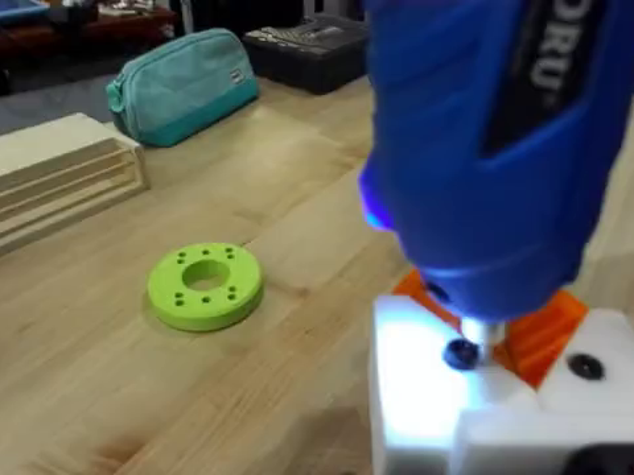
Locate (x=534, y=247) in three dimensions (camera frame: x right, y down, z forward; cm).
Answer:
(4.8, 0.2, 10.3)

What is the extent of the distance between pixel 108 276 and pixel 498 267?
380mm

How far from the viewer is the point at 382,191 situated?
0.12m

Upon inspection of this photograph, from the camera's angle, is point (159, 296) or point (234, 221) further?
point (234, 221)

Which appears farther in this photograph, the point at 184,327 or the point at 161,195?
the point at 161,195

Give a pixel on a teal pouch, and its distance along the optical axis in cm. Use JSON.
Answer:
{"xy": [185, 81], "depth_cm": 61.6}

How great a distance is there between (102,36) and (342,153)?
45.03 inches

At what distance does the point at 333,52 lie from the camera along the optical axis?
2.442ft

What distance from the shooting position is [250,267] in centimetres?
40.1

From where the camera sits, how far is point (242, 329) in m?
0.37

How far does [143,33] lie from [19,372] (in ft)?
4.58

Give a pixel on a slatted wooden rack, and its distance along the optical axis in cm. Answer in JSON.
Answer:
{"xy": [32, 191], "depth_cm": 46.2}

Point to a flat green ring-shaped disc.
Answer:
(206, 285)

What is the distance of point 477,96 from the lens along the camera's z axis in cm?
8.8

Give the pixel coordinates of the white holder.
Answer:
(502, 395)

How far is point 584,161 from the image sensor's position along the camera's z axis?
93mm

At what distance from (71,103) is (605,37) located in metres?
1.65

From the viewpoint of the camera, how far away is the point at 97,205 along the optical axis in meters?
0.49

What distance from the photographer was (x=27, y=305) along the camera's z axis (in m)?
0.39

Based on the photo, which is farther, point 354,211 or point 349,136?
point 349,136

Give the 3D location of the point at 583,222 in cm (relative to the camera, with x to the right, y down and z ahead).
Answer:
(6.0, -0.3, 10.5)

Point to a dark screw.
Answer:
[464, 352]
